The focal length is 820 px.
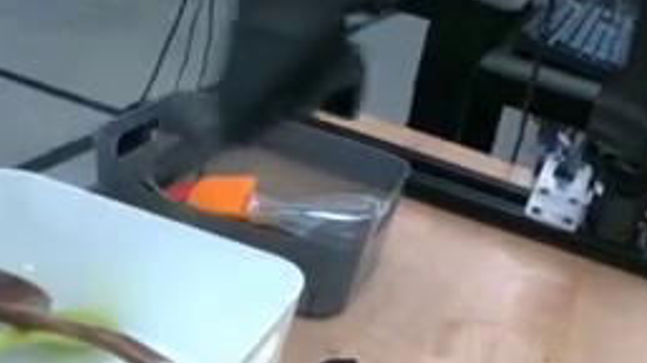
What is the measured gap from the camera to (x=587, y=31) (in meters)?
1.176

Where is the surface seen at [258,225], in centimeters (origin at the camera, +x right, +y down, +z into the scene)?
(-4.1, 3.0, 56.2)

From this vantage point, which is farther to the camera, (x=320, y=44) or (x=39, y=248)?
(x=39, y=248)

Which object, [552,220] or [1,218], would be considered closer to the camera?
[1,218]

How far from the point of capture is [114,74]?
3.481 m

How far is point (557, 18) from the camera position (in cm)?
119.3

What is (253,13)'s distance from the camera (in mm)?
312

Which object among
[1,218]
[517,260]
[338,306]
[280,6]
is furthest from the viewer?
[517,260]

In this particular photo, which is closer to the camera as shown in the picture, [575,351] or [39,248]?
[39,248]

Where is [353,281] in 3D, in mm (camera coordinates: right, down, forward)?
(22, 68, 558)

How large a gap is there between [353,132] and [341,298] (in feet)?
1.008

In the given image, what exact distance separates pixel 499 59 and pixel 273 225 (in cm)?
59.8

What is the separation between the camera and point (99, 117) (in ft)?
10.154

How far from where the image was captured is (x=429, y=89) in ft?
3.639

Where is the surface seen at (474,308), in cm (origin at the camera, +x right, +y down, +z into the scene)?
(11.4, 9.5, 60.1)

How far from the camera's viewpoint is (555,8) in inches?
49.27

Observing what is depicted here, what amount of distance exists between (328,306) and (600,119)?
30.4 centimetres

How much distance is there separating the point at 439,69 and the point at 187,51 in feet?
9.541

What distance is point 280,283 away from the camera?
1.479 feet

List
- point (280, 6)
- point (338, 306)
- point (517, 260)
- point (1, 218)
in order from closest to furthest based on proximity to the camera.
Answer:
point (280, 6) < point (1, 218) < point (338, 306) < point (517, 260)

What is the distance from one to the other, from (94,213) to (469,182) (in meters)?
0.402

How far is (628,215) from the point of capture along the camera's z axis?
70.1cm

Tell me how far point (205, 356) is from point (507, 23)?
2.352 ft
